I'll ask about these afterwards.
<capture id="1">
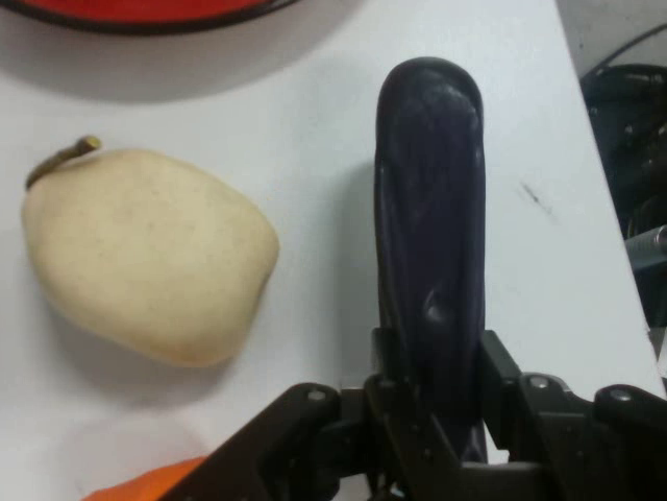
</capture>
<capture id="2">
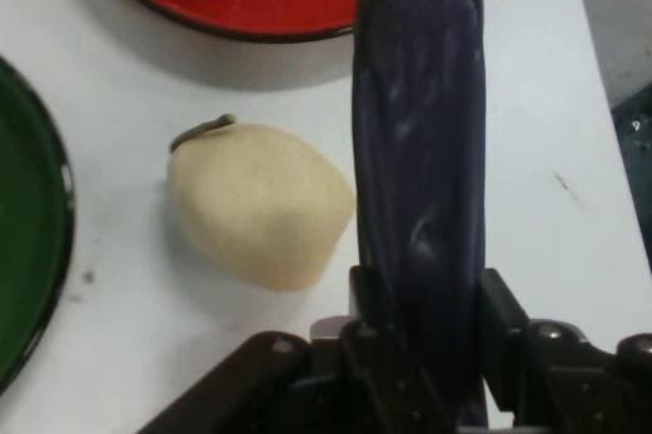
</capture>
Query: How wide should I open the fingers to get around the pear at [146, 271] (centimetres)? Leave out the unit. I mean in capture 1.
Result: 6.1
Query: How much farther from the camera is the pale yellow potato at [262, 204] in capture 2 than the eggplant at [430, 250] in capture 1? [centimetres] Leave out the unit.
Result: 14.7
